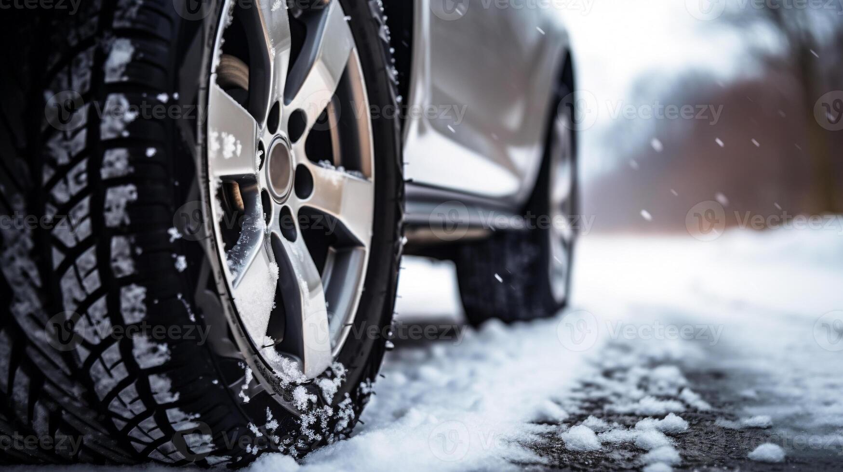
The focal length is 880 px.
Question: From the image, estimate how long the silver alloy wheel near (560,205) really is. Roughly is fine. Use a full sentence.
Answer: The maximum extent of the silver alloy wheel near (560,205) is roughly 0.5 m.

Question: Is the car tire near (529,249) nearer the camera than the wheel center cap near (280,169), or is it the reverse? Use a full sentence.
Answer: Looking at the car tire near (529,249) and the wheel center cap near (280,169), the camera sits closer to the wheel center cap.

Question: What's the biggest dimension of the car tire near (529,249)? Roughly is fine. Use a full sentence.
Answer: Along its longest axis, the car tire near (529,249) measures 0.5 m.

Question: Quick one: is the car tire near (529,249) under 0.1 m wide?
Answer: No.

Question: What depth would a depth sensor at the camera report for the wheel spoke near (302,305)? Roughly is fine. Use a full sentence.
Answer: Seen from the camera, the wheel spoke near (302,305) lies at a depth of 1.0 m.

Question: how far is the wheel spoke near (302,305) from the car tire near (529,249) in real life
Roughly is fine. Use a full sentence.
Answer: Measured in 3D, the distance from the car tire near (529,249) to the wheel spoke near (302,305) is 1.0 m.

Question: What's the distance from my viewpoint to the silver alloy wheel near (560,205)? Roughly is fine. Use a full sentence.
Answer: The silver alloy wheel near (560,205) sits 2.1 m from the camera.

